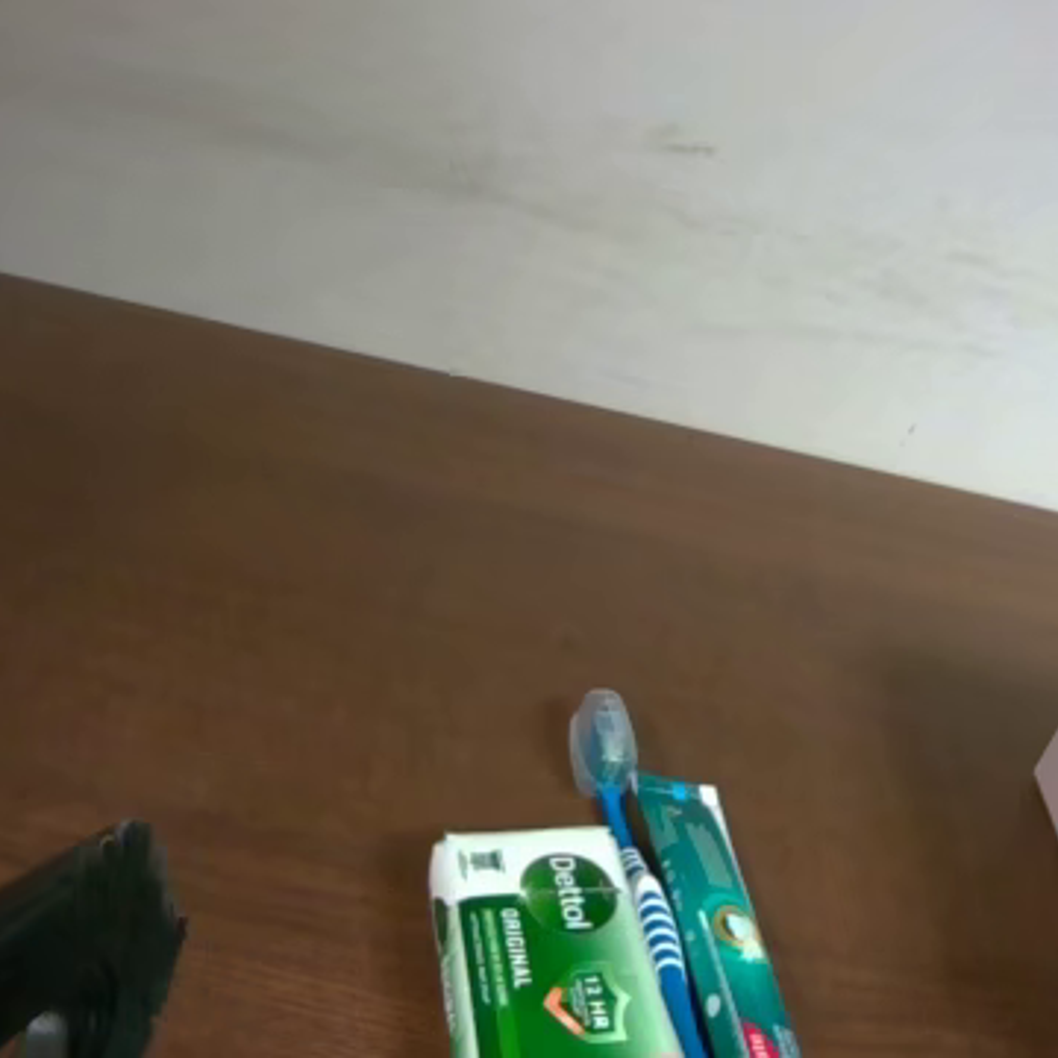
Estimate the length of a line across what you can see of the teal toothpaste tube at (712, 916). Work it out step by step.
Actual size ~ 2.3 cm
Opposite edges: (680, 926), (751, 905)
Apparent size = sqrt((751 - 680)**2 + (926 - 905)**2) = 74 px
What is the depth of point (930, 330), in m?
0.586
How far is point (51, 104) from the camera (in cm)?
56.9
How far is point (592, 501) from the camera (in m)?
0.520
